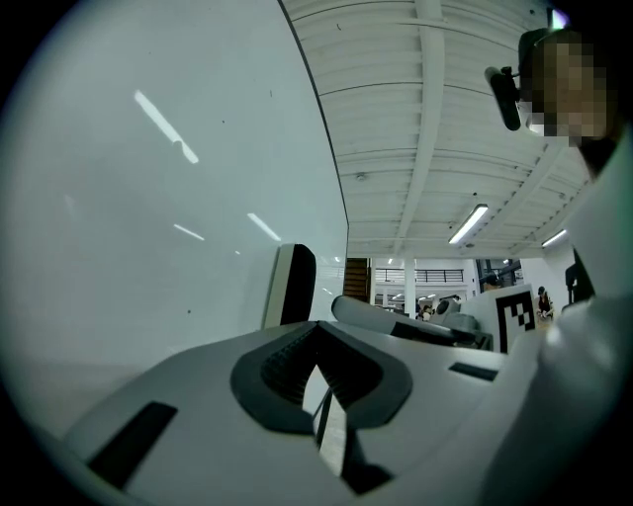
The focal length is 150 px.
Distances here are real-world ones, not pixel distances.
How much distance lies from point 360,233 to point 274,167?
126.01 inches

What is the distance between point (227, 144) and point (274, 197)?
82 millimetres

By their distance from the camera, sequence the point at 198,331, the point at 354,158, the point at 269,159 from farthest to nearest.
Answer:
1. the point at 354,158
2. the point at 269,159
3. the point at 198,331

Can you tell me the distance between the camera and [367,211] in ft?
8.188

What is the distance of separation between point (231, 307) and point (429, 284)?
14.958ft

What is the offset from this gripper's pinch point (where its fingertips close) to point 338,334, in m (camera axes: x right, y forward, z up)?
(0.005, -0.026, 0.002)

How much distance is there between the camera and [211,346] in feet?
0.200

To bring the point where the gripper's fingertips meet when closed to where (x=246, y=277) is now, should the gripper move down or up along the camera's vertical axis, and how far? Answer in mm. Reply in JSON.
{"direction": "up", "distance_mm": 28}

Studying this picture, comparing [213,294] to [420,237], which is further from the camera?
[420,237]

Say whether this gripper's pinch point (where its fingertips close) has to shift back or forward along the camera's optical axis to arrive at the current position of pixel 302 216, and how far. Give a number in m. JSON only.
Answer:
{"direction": "forward", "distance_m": 0.148}

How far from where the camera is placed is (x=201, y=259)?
0.305 feet

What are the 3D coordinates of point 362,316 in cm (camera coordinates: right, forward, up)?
(3.4, 10.5, -4.9)

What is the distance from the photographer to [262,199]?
15.5cm

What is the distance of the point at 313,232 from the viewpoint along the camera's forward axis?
31.2 centimetres

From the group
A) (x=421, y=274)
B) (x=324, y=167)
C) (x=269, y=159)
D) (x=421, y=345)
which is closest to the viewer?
(x=421, y=345)

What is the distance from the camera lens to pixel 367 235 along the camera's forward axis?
10.645 ft

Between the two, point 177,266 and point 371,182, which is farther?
point 371,182

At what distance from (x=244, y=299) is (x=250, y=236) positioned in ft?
0.209

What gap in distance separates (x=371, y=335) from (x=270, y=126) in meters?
0.236

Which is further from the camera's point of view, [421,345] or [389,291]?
[389,291]

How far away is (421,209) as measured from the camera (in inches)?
83.62

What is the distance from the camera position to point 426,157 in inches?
51.50

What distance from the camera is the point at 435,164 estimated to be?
137.9cm

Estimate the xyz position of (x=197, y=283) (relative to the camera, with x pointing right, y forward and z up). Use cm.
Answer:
(-8.6, 9.0, -2.3)

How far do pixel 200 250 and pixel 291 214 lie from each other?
0.480 ft

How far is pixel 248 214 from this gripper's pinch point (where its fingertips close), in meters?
0.120

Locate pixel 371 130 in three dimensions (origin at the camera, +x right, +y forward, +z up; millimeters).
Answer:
(556, 1229, 1236)
